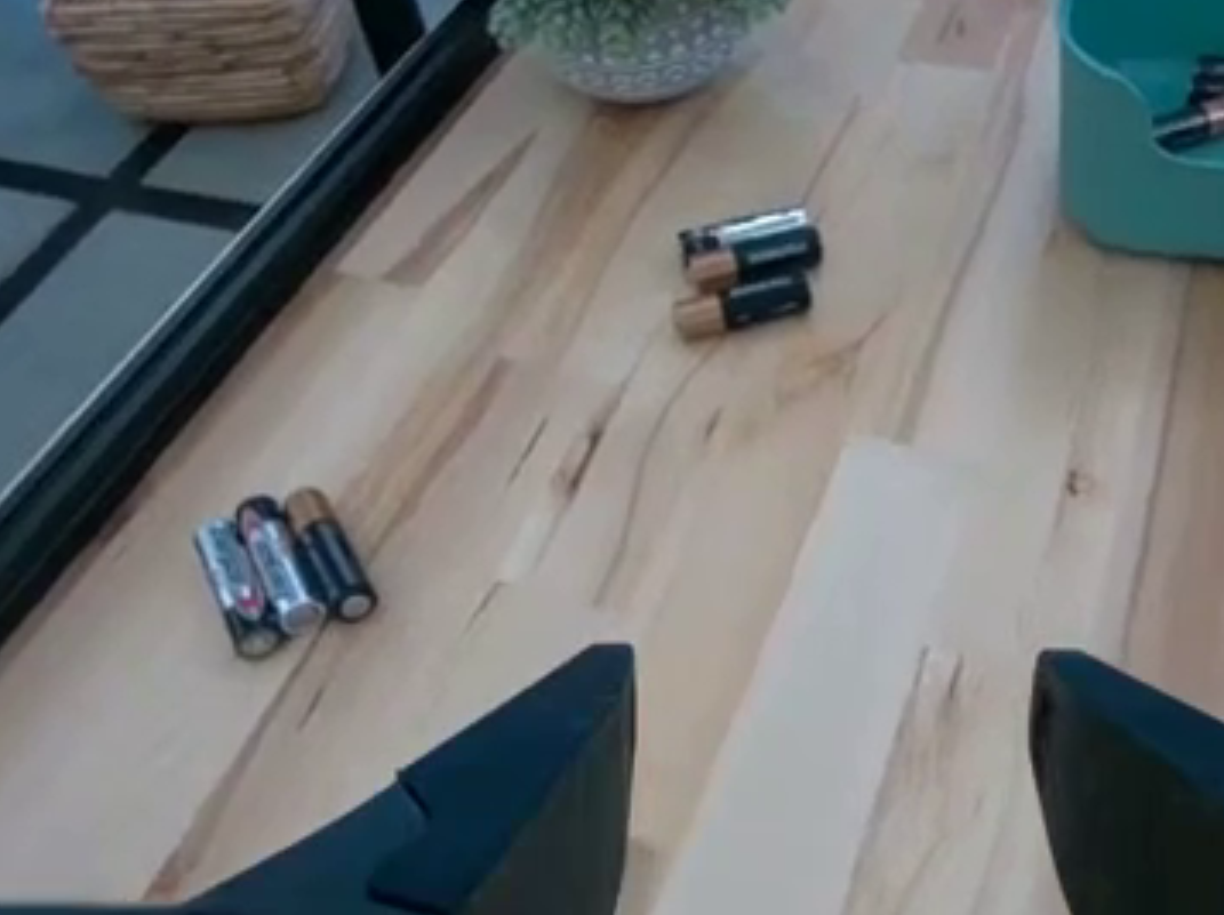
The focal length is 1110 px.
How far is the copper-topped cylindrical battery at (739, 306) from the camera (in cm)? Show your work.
True span ≈ 5.0 cm
Opposite edges: (673, 324), (809, 288)
Span in pixels = √((809 - 673)² + (324 - 288)²) = 141 px
Depth = focal length × true span / span in pixels = 1110 × 5.0 / 141 = 39.4 cm
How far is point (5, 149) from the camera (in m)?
1.985
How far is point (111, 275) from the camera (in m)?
1.753
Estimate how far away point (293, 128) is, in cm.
194.7
